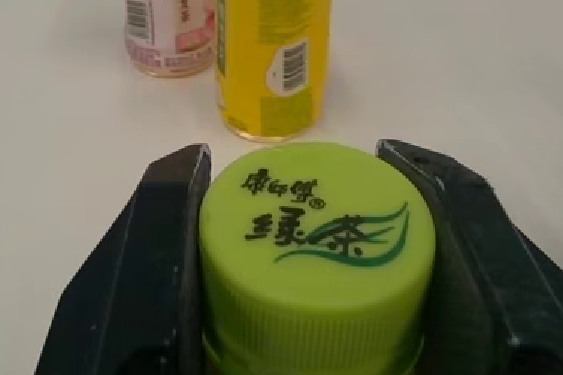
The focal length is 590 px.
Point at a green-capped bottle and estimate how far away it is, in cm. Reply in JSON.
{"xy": [318, 238], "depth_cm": 7.1}
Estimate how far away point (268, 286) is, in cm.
6.5
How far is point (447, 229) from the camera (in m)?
0.071
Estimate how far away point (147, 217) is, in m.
0.072
